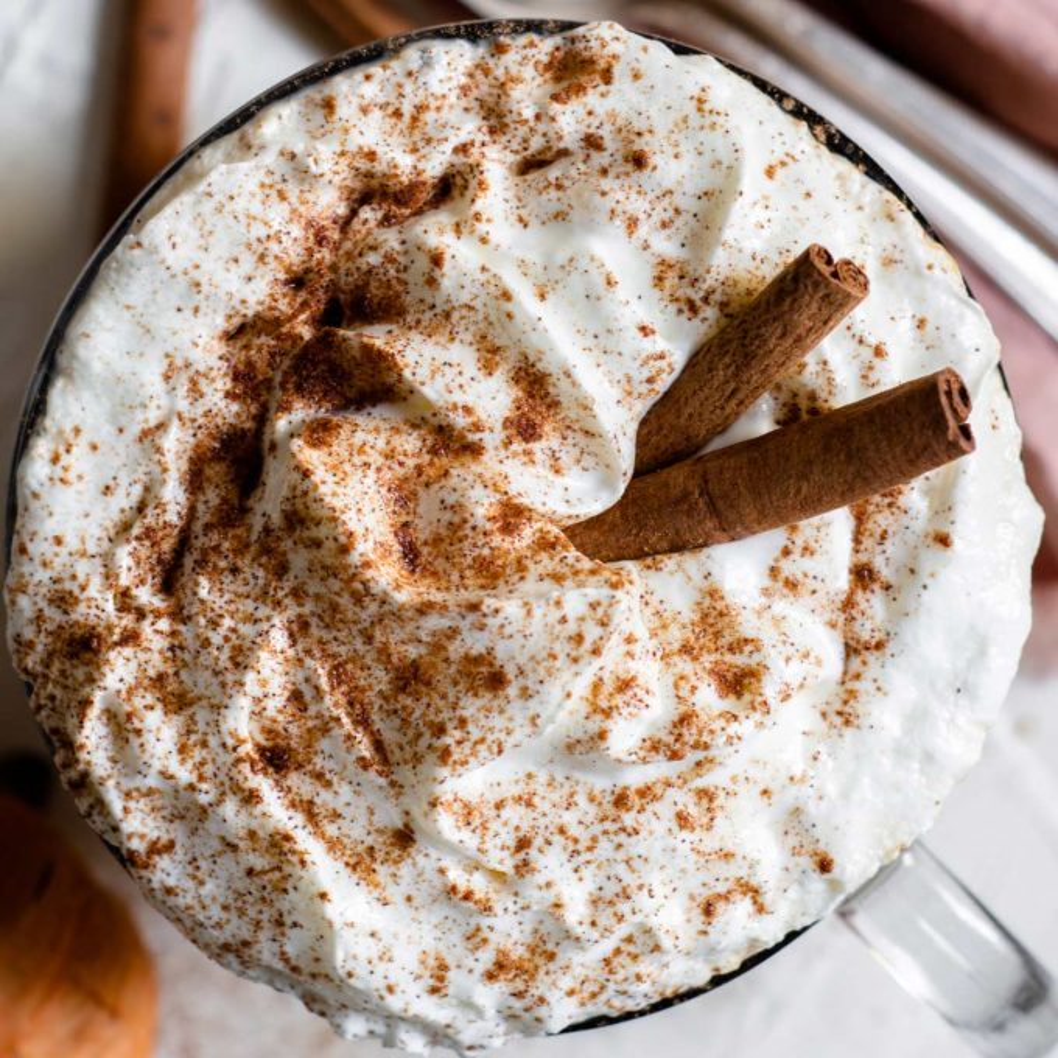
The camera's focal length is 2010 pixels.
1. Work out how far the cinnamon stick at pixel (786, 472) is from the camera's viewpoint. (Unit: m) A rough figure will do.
The depth is 0.19 meters.
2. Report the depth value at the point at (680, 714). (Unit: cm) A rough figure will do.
Close to 20 centimeters.
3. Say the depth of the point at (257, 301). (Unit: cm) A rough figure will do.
I'd say 19 centimeters.
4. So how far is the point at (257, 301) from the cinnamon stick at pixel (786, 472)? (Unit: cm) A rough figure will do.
It comes to 5 centimeters.
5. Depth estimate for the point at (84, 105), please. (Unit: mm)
251 millimeters.
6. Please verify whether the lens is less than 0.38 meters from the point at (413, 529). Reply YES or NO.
YES
